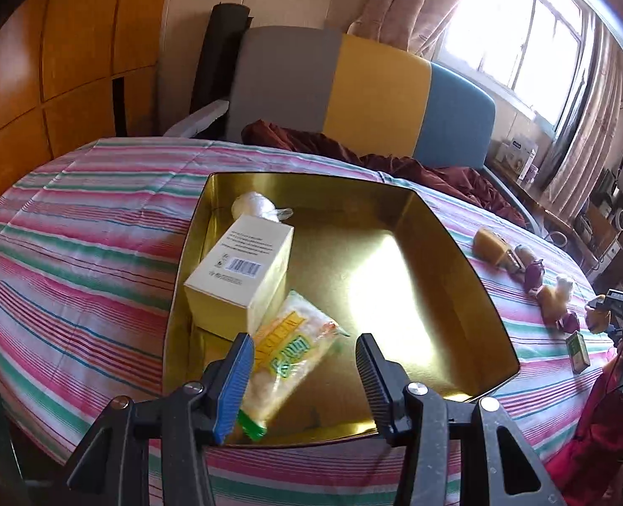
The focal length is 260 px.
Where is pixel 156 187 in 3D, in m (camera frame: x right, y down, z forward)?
(-0.228, -0.101, 0.325)

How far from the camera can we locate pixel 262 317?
0.196 m

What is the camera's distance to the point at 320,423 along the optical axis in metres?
0.155

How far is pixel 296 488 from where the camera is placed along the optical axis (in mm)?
115

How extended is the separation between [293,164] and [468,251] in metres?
0.327

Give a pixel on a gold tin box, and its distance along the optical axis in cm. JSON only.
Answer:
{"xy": [466, 268], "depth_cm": 24.2}

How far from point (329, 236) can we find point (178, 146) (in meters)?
0.368

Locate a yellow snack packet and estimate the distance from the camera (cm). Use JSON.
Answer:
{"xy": [289, 354], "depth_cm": 15.8}

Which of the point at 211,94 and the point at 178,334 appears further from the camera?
the point at 211,94

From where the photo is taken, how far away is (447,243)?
0.271 m

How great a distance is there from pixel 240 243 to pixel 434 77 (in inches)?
42.58

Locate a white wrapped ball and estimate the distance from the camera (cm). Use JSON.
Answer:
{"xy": [252, 205], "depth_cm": 26.0}

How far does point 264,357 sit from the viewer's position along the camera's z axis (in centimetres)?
15.4

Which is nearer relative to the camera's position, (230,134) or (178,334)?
(178,334)

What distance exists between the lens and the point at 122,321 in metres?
0.176

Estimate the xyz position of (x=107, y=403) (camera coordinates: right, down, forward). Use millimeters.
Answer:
(-153, 110, 122)

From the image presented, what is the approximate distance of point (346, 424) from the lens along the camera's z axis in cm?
15.7

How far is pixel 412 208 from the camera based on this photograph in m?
0.335

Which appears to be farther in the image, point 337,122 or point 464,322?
point 337,122

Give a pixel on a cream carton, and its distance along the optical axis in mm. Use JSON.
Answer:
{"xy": [242, 274], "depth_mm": 171}

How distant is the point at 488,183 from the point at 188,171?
37.04 inches
